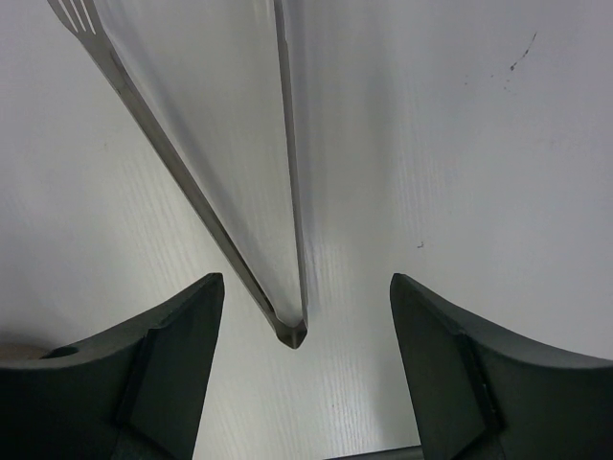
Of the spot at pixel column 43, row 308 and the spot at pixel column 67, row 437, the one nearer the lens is the spot at pixel column 67, row 437.
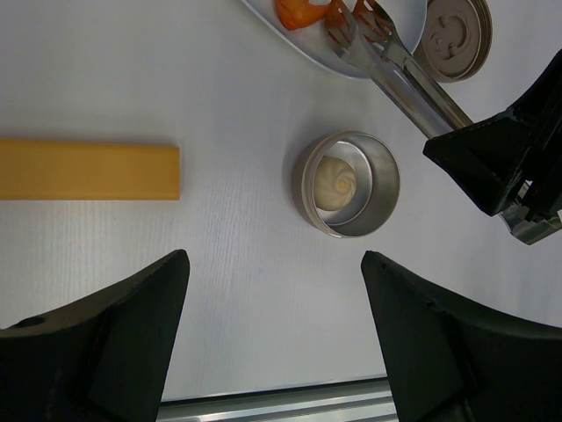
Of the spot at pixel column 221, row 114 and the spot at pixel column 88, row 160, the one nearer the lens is the spot at pixel column 88, row 160.
